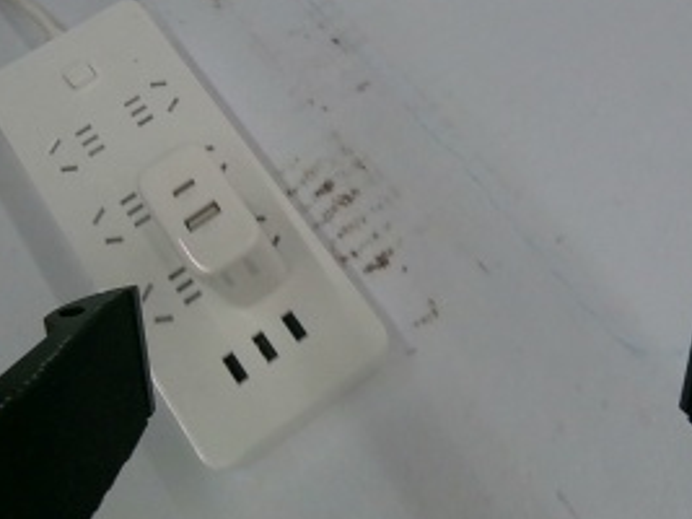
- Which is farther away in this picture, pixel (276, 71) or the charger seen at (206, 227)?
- Pixel (276, 71)
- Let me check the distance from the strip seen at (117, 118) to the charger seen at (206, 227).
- 7.2cm
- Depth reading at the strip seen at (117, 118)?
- 25.8cm
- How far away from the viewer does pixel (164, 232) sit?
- 23.6cm
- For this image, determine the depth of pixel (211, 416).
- 21.3cm
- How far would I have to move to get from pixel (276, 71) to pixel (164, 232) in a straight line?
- 11.3cm
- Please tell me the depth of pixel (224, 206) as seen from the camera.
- 23.7cm
